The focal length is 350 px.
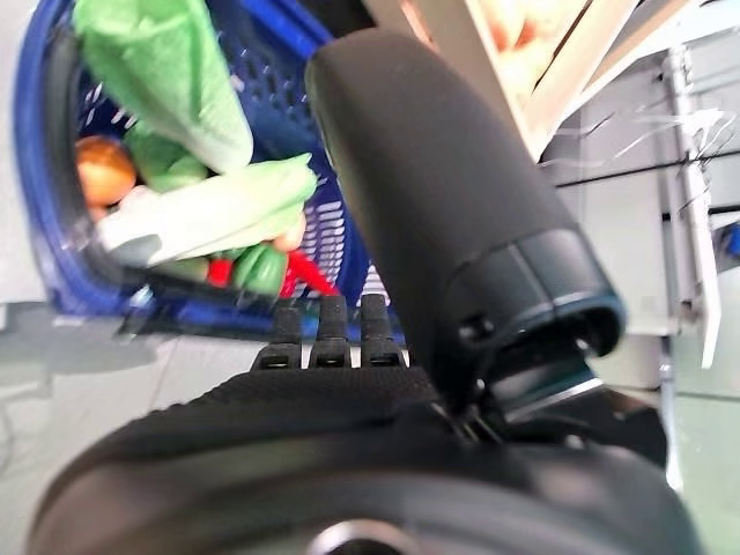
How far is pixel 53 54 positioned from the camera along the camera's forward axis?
0.210 meters

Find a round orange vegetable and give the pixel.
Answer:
(103,162)

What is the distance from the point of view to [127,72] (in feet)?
0.807

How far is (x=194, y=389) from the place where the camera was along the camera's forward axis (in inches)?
21.63

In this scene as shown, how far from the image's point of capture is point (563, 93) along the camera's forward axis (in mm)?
408

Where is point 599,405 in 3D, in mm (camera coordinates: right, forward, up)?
(37, 56, -22)

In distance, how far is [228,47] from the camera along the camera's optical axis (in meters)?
0.356

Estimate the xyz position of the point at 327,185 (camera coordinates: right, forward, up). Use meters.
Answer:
(-0.063, 0.570, 0.137)

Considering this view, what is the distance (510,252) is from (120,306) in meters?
0.250

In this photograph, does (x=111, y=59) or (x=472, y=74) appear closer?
(x=111, y=59)

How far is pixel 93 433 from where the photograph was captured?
0.452 meters

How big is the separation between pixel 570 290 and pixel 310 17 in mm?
402

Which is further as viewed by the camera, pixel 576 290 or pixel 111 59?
pixel 111 59

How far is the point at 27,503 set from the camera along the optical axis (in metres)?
0.397

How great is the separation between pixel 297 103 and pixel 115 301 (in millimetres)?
317

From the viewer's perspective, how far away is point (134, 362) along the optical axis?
498 mm

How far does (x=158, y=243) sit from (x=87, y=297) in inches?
7.69

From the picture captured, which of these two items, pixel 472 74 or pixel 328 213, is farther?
pixel 328 213
